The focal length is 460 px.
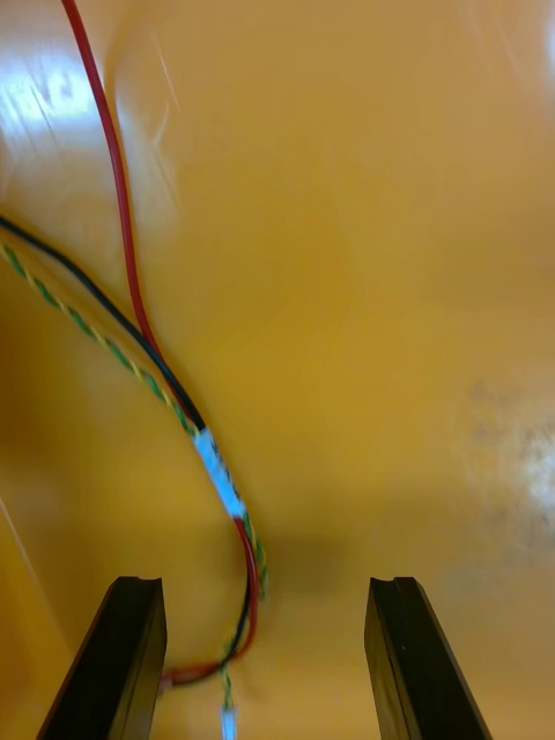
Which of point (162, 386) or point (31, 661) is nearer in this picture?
point (162, 386)

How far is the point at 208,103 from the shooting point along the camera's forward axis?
83mm

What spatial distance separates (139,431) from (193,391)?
1.9 cm

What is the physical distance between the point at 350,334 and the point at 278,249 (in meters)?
0.02

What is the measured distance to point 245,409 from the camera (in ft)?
0.35

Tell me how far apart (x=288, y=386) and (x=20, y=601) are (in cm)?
10.4

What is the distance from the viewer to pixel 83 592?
0.14 metres

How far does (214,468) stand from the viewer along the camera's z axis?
0.11 metres

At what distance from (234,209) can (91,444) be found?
6.8cm

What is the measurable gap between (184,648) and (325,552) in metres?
0.06

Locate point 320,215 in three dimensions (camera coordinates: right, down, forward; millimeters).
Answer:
(10, -30, 89)

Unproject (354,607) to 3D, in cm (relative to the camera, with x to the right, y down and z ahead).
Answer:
(2.5, 6.8, 12.9)

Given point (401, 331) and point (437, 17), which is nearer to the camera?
point (437, 17)

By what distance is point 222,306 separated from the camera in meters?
0.10

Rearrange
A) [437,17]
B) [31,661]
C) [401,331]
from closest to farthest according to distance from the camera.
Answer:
[437,17]
[401,331]
[31,661]

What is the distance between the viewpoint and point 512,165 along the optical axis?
83 mm

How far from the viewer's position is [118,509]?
12.3 cm

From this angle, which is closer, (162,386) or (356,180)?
(356,180)

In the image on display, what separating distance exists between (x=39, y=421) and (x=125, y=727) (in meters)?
0.07

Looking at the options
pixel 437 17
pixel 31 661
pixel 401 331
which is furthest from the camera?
pixel 31 661

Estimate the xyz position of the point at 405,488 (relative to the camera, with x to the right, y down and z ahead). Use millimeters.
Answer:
(34, 29, 112)

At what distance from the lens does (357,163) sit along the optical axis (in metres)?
0.09

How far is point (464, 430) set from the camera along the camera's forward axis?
104 mm
